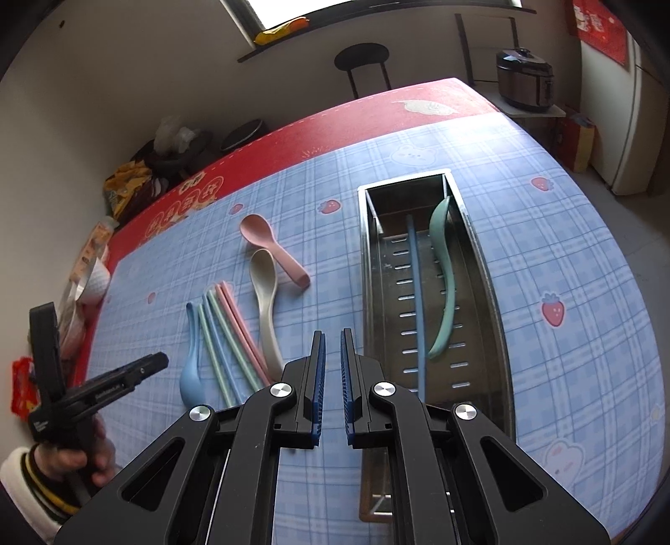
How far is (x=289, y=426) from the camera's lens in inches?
2.64

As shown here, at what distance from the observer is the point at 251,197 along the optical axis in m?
0.404

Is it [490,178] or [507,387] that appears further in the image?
[490,178]

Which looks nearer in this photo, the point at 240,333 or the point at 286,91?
the point at 240,333

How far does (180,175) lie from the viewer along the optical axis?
1046mm

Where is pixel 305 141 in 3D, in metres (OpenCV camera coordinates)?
(-0.048, -0.261, 0.442)

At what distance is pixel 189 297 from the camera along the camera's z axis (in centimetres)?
33.8

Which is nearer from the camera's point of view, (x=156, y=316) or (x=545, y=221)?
(x=545, y=221)

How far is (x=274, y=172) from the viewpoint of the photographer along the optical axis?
0.420m

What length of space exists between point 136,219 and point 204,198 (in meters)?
0.427

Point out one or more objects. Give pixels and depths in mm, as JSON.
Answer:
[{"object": "green spoon", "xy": [449, 290], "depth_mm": 188}]

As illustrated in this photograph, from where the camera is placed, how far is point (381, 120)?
388 mm

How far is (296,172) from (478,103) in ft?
1.167

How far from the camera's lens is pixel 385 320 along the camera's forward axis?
8.43 inches

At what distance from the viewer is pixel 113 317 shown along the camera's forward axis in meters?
0.433

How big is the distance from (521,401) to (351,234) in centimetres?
23.2

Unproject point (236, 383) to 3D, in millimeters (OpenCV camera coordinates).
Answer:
(-96, 108, 239)

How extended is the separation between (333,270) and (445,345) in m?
0.134
